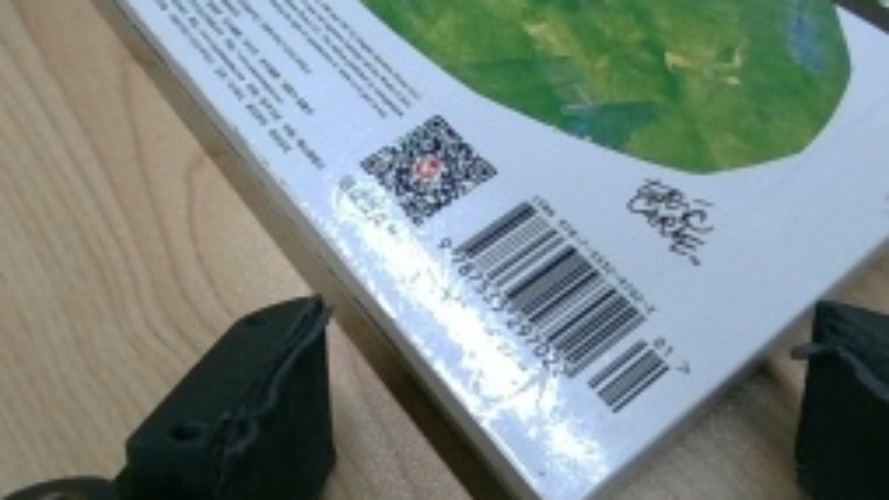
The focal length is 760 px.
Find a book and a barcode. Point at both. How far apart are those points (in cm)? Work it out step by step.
Book: pixel (596, 103), depth: about 11.6 cm
Barcode: pixel (530, 267), depth: about 10.4 cm
Offset in the image plane: about 2.8 cm
Depth offset = 11.6 - 10.4 = 1.2 cm
Total distance = sqrt(offset in the image plane^2 + depth offset^2) = sqrt(2.8^2 + 1.2^2) = 3.0 cm
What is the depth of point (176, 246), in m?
0.12
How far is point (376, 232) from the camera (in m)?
0.11
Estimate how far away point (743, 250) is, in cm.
10.6
